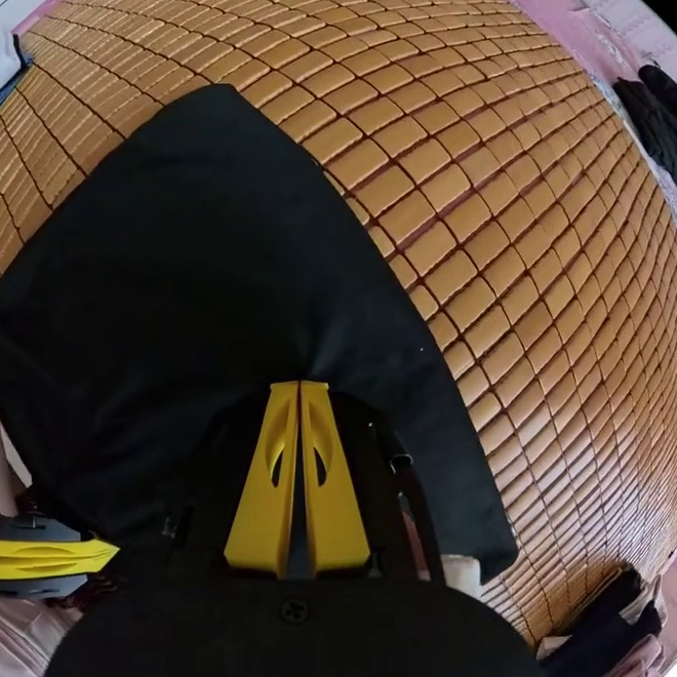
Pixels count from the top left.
In this image, the depth of the surface at (472, 533) is roughly eighteen centimetres.
Along the depth axis, the surface at (492, 427) lies beyond the surface at (88, 355) by five centimetres.
The surface at (205, 184) appears at a camera distance of thirteen centimetres.
The z-distance from the camera to the surface at (109, 158) is twelve centimetres.
The range from the camera to the surface at (171, 196) is thirteen centimetres.
